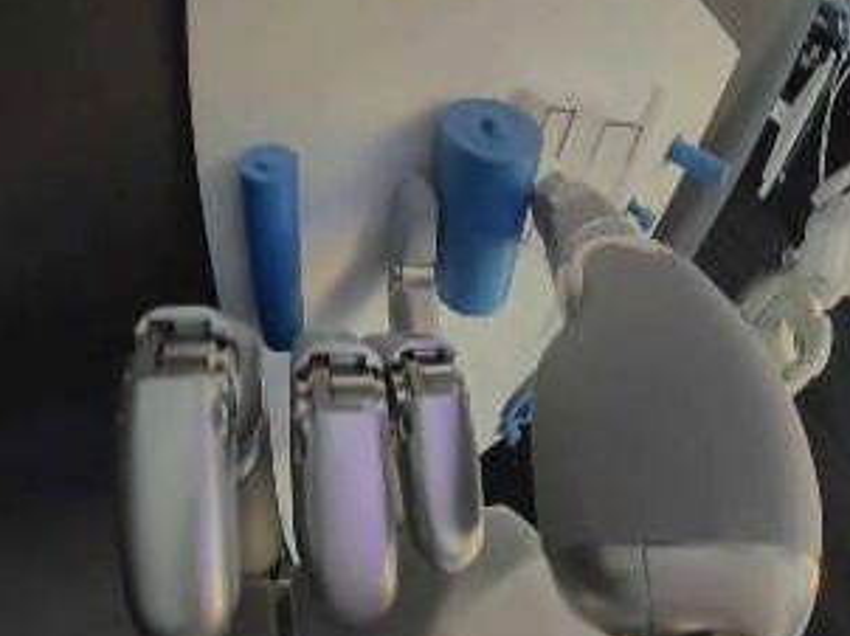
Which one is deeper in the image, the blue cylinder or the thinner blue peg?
The more distant is the blue cylinder.
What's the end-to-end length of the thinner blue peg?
I'd guess 48 mm.
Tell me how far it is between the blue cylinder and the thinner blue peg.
About 66 mm apart.
